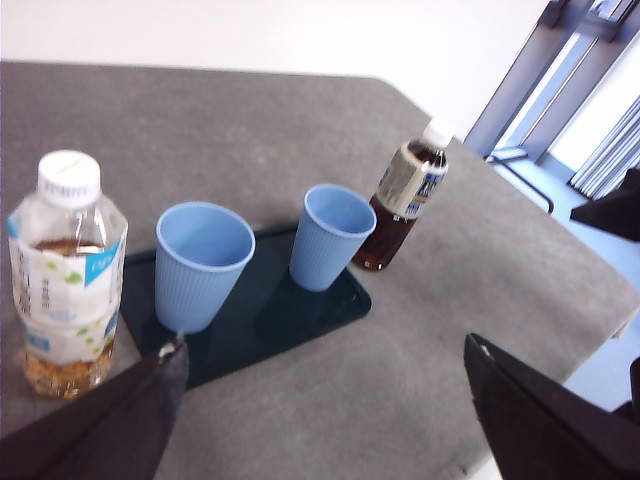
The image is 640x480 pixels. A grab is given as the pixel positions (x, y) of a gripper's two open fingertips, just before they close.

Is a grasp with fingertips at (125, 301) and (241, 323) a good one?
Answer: No

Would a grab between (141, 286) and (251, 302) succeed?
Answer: No

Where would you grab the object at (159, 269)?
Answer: [[149, 243], [250, 267]]

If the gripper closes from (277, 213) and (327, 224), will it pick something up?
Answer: Yes

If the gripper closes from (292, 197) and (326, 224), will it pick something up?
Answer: Yes

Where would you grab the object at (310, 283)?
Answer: [[291, 212], [353, 260]]

